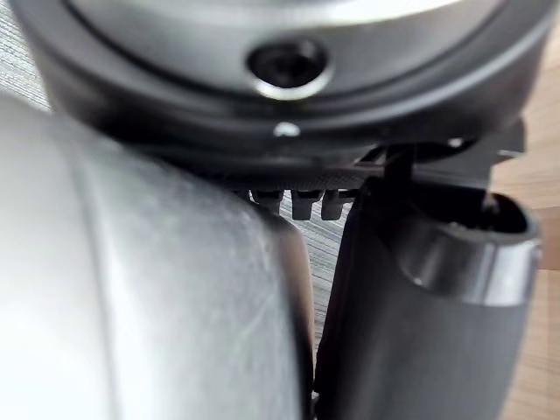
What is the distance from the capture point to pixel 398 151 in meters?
0.06

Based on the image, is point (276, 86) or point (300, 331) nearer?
point (276, 86)

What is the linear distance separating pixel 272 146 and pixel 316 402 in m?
0.07

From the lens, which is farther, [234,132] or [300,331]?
[300,331]

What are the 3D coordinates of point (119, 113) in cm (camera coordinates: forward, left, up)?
(4.9, 3.3, 2.1)

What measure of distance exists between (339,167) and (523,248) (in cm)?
4.0

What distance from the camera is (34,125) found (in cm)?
4.7

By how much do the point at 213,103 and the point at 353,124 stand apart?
0.084 ft

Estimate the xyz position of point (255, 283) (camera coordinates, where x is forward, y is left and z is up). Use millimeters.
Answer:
(64, 9, -15)

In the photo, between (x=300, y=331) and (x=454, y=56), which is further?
(x=300, y=331)

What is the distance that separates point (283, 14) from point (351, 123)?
0.02m

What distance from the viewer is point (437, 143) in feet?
0.17

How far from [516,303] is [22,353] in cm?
7.8

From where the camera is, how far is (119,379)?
4.1 centimetres

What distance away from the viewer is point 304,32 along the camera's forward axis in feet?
0.13

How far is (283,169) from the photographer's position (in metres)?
0.07

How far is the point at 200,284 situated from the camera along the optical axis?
2.12 inches

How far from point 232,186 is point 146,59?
48mm

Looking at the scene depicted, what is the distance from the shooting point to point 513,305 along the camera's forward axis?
0.04 m

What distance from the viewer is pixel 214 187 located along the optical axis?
71 mm

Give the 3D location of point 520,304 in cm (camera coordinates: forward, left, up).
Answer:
(4.4, -3.9, -1.3)
